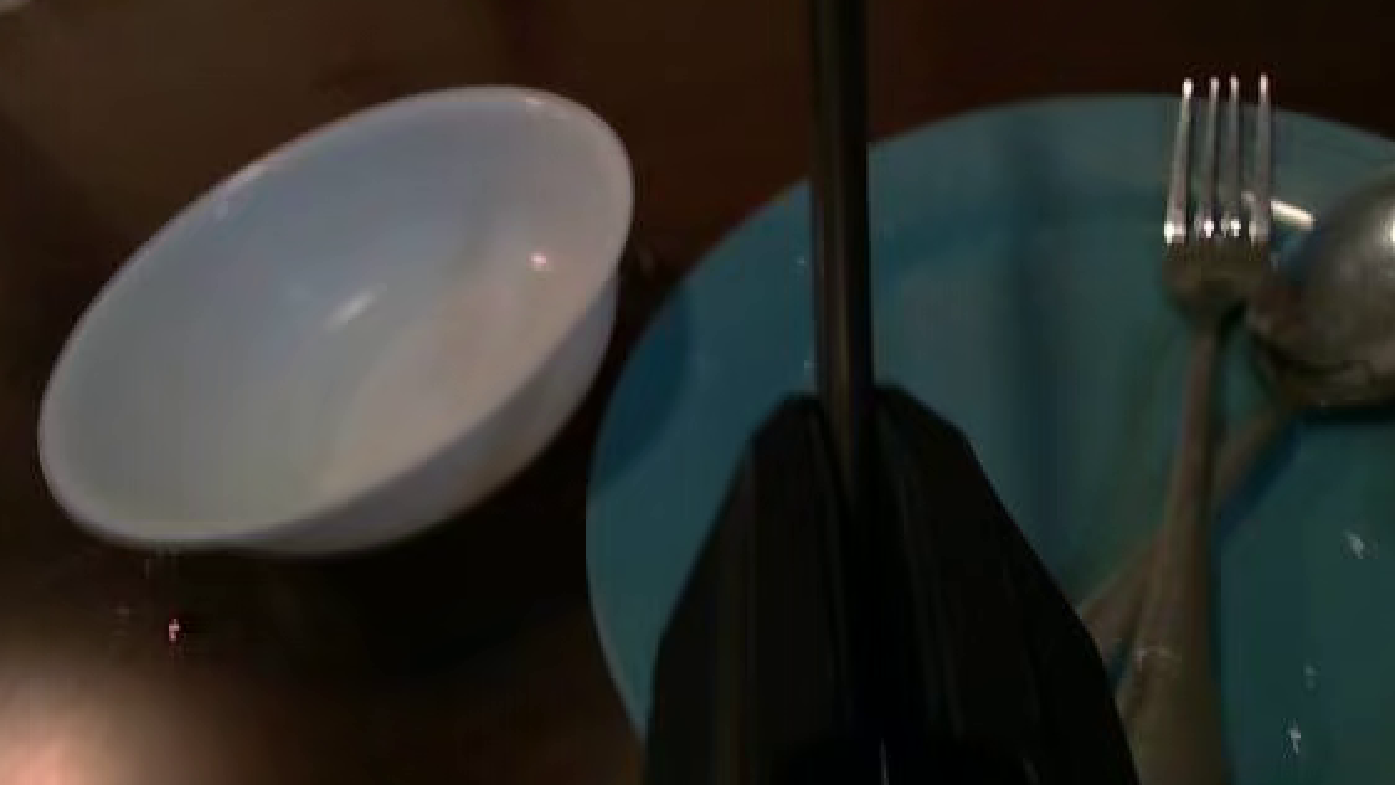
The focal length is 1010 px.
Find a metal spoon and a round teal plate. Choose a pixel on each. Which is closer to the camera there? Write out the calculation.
Metal spoon: at (1363, 284), depth: about 18.9 cm
Round teal plate: at (994, 294), depth: about 22.3 cm
Compare the depths: 18.9 < 22.3
Closer: metal spoon
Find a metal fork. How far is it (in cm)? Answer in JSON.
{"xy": [1202, 346], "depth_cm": 20.1}
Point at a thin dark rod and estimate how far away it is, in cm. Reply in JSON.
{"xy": [832, 50], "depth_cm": 10.2}
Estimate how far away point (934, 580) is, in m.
0.075
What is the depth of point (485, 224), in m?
0.263
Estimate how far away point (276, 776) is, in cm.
19.3
